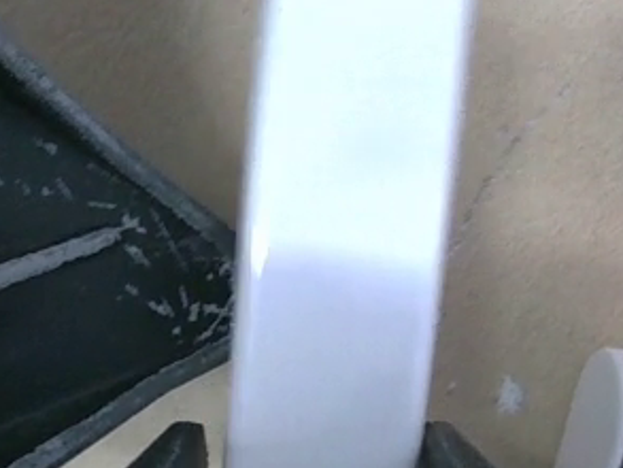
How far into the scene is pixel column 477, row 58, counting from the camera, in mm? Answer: 162mm.
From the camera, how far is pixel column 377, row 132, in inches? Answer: 4.8in.
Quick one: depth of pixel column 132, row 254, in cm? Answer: 12.8cm.
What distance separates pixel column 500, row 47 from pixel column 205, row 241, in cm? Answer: 6.3cm.
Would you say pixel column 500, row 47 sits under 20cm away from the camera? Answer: Yep.
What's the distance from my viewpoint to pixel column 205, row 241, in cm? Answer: 13.7cm.
